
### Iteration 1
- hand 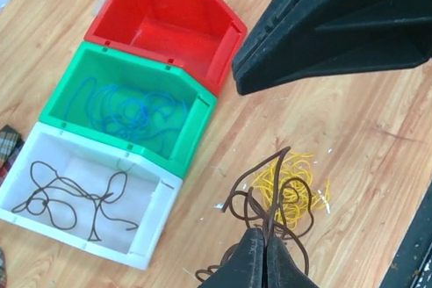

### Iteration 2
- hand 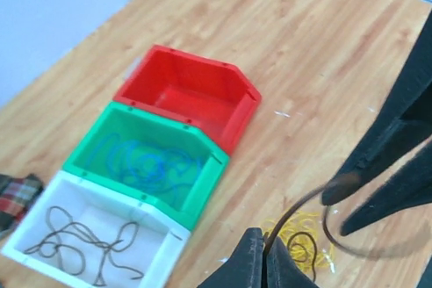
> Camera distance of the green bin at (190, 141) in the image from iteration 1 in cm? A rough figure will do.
49
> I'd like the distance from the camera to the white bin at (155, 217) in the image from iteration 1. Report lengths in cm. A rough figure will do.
46
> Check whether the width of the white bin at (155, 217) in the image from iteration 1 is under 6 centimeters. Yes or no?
no
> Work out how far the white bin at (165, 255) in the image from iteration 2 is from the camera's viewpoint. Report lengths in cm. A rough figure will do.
47
